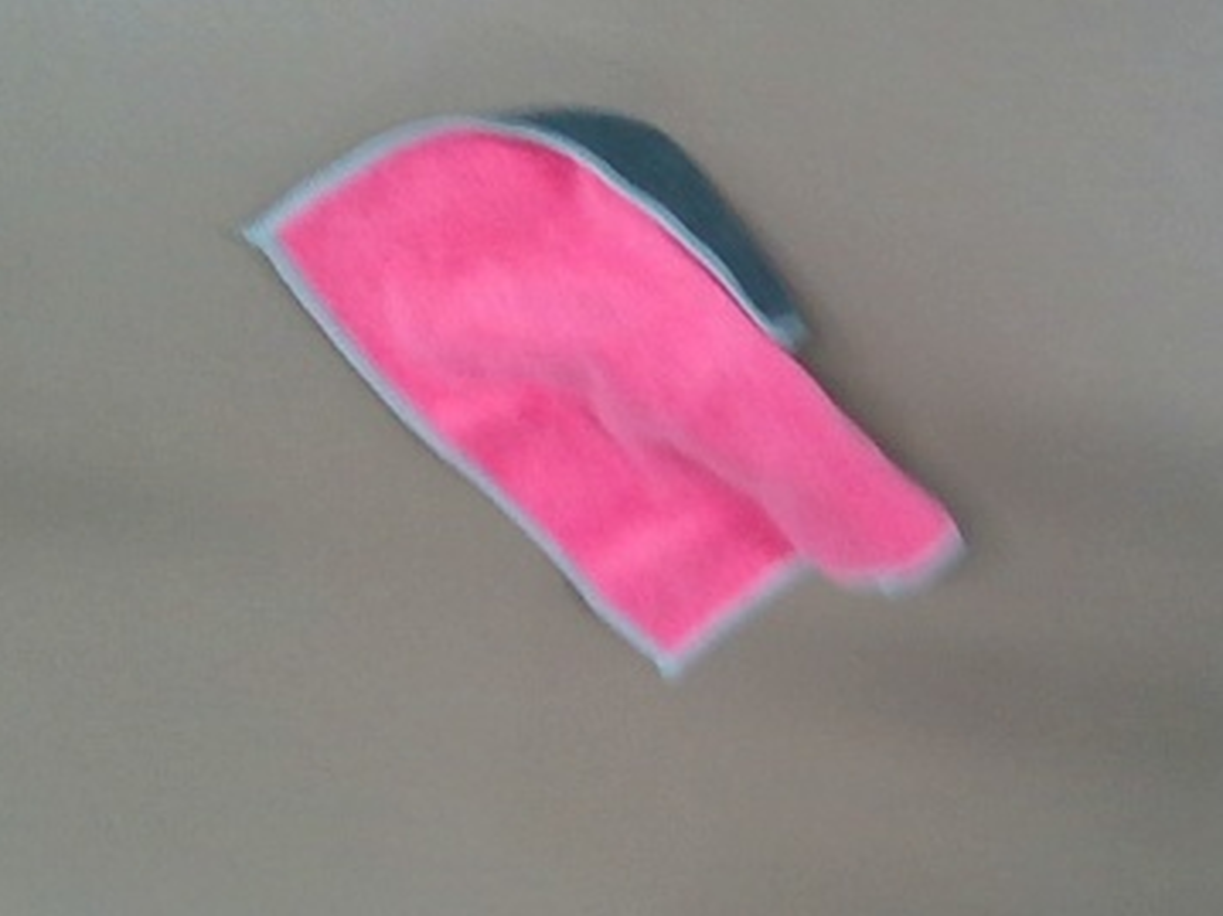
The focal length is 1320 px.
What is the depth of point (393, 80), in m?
0.47
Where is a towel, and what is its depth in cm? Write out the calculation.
Location: (597, 393)
Edges: (411, 127), (782, 585)
Size in the image = sqrt((782 - 411)^2 + (585 - 127)^2) = 589 px
Real size ≈ 22.2 cm
Depth = focal length * real size / size in the image = 1320 * 22.2 / 589 = 49.8 cm
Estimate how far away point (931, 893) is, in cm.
57.0
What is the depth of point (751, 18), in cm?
46.6
